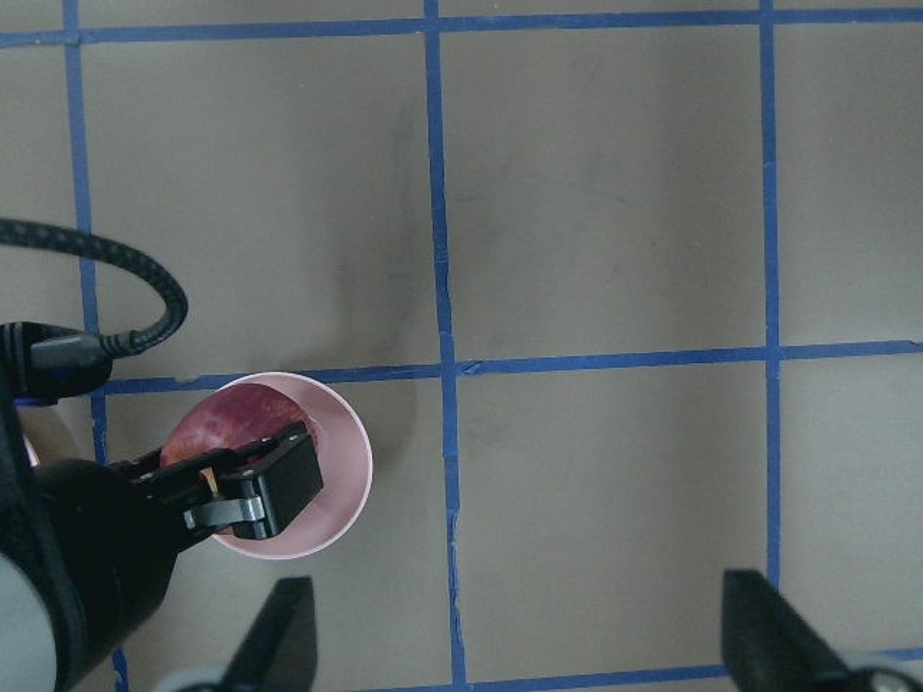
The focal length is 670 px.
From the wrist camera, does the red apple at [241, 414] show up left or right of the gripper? left
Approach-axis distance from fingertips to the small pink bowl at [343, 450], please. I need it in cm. 29.6 cm
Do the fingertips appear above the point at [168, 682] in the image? yes
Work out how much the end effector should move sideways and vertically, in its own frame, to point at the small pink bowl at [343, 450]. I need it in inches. left: 3.8 in / down: 1.7 in
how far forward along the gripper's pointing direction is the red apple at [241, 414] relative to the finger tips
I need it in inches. 8.0 in
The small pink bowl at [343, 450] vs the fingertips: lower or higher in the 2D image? higher
